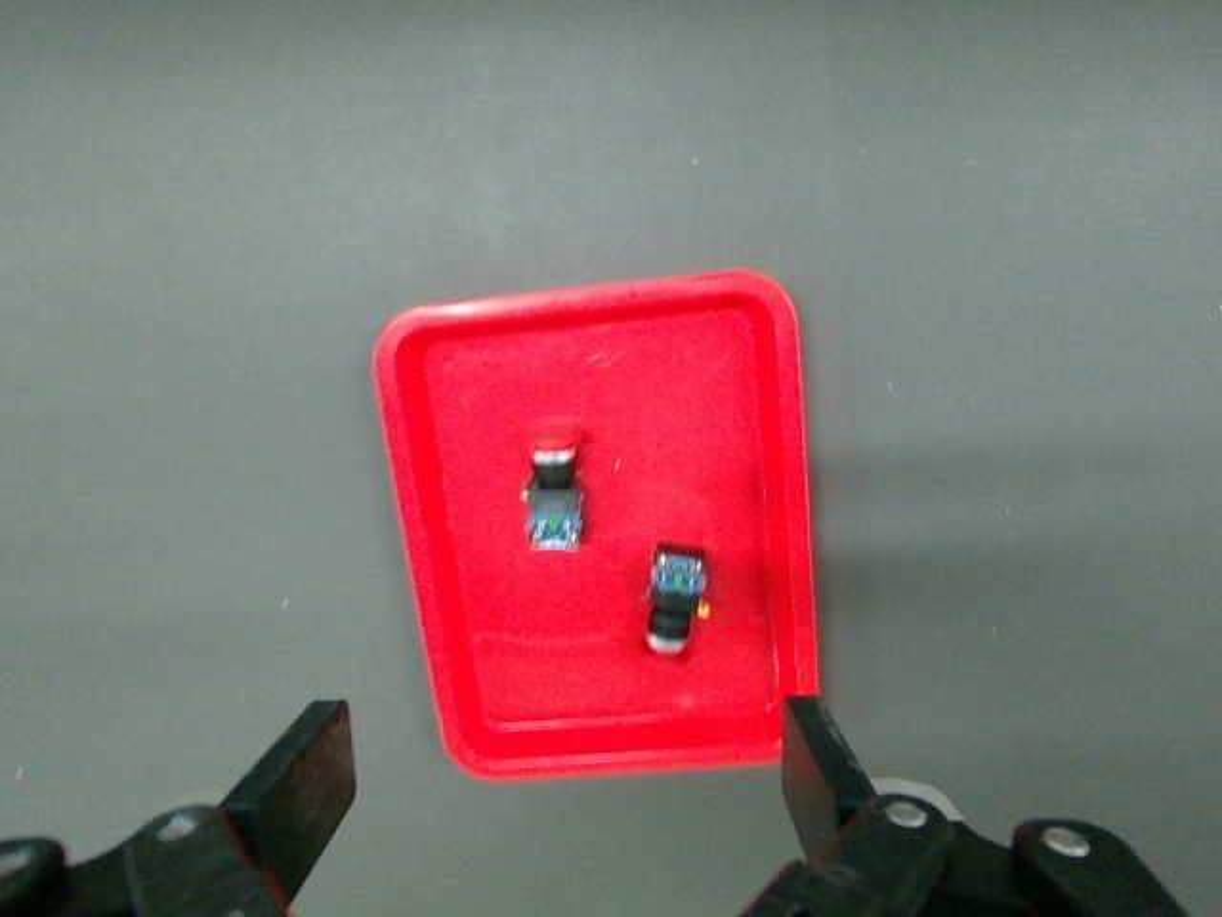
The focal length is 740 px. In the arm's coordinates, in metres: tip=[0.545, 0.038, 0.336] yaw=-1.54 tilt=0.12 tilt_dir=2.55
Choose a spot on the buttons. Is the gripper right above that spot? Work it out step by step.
Buttons: pixel (554, 488)
Going straight down, the gripper lands at: (638, 463)
Gap right in the image ≈ -0.053 m
Gap up in the image ≈ -0.010 m
Image right, in the arm's axes = (cos(yaw), sin(yaw)) = (cos(-1.54), sin(-1.54)) = (0.031, -1.000)
Image up, in the arm's axes = (-sin(yaw), cos(yaw)) = (1.000, 0.031)
Move = gap right × image right + gap up × image up = -0.053 × (0.031, -1.000) + (-0.010) × (1.000, 0.031) = (-0.012, 0.053) m
Goal = tip + move = (0.545, 0.038) + (-0.012, 0.053) = (0.533, 0.091) m
Distance to move = √((-0.012)² + 0.053²) = 0.054 m
Lined up (within 0.02 m)? 0.054 ≥ 0.02, so no
